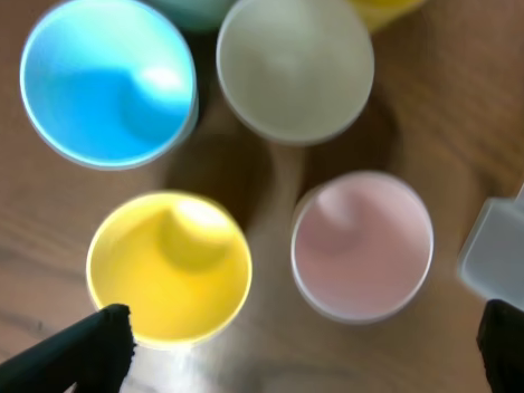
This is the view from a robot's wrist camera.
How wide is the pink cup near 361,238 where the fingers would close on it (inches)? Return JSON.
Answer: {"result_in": 3.0}
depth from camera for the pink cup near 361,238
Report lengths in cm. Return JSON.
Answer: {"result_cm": 26.6}
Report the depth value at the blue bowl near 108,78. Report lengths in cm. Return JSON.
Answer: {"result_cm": 22.2}
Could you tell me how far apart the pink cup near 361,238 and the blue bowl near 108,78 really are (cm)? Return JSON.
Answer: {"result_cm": 19.8}
